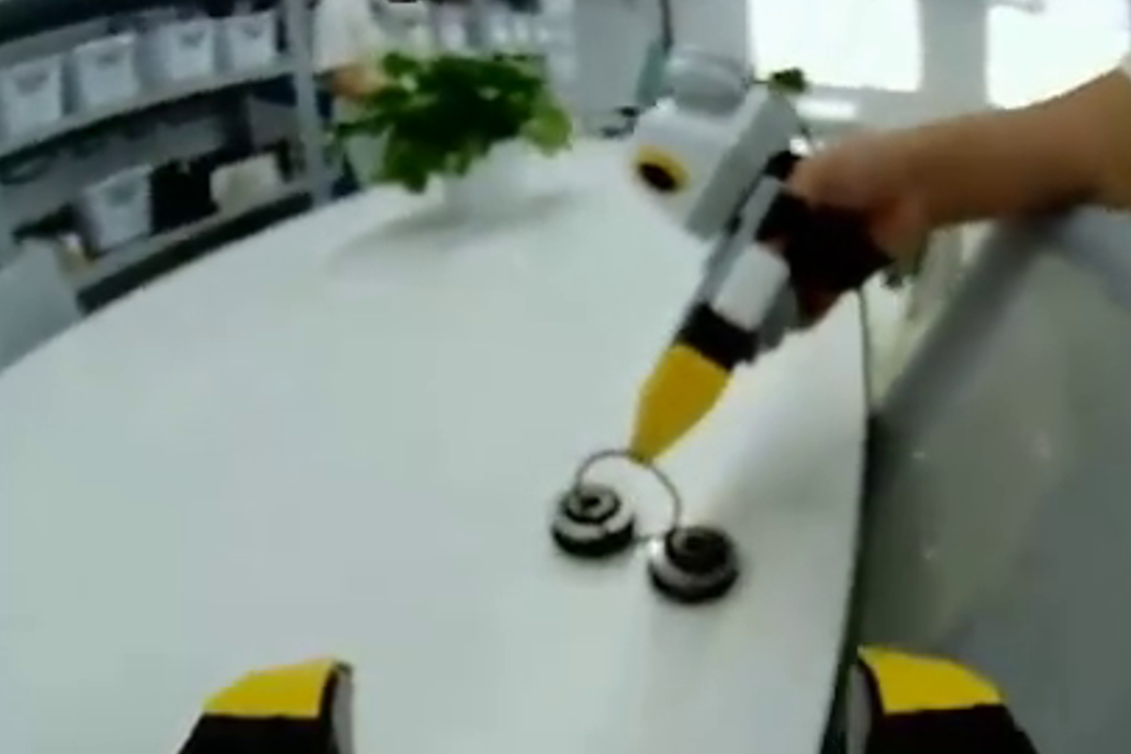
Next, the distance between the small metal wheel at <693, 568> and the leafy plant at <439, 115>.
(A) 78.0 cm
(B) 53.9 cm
(A)
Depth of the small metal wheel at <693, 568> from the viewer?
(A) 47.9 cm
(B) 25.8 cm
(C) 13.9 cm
(B)
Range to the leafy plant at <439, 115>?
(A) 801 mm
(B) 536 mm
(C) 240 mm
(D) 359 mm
(A)
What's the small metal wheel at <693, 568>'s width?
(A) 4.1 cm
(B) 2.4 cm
(A)
